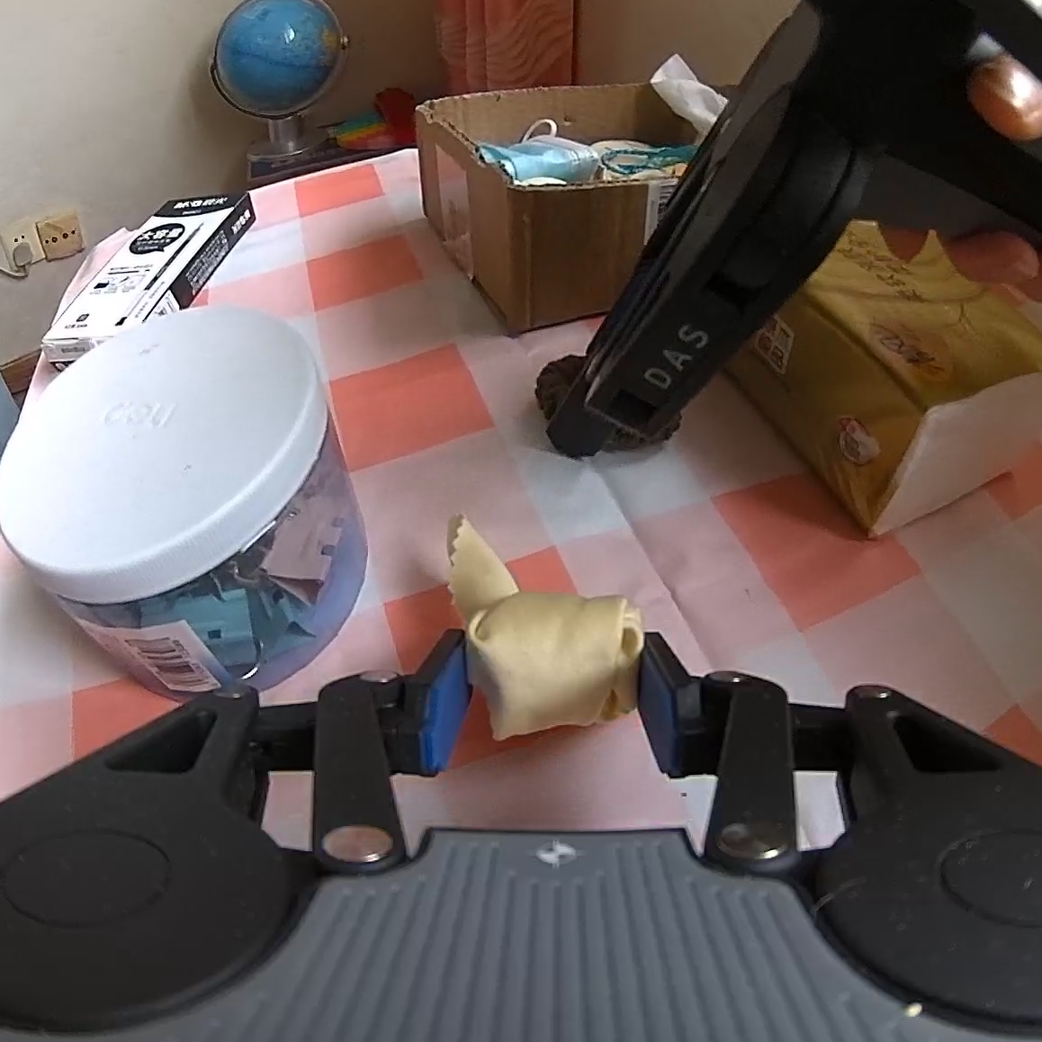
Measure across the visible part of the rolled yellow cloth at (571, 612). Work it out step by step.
Real span ≈ 3.6 cm
Edge pixels: (465, 630), (631, 603)
Apparent span = √((631 − 465)² + (630 − 603)²) = 168 px
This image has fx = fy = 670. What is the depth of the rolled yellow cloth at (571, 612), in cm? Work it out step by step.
Distance = focal length × real span ÷ apparent span = 670 × 3.6 ÷ 168 = 14.4 cm
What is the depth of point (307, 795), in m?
0.153
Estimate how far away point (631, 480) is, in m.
0.224
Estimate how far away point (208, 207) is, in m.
0.342
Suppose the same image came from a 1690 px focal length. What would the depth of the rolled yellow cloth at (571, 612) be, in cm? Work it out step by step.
Distance = focal length × real span ÷ apparent span = 1690 × 3.6 ÷ 168 = 36.2 cm
